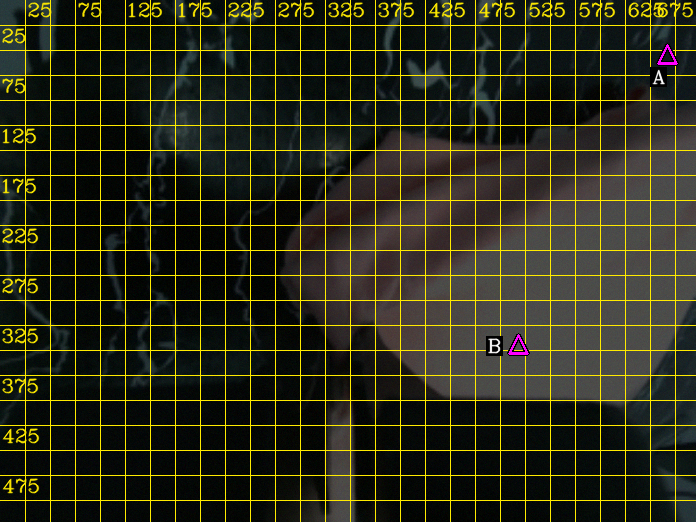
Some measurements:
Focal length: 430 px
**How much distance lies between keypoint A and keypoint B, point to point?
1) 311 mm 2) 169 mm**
2) 169 mm

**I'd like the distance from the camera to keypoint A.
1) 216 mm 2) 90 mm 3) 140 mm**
1) 216 mm

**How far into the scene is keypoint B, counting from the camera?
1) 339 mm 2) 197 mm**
2) 197 mm

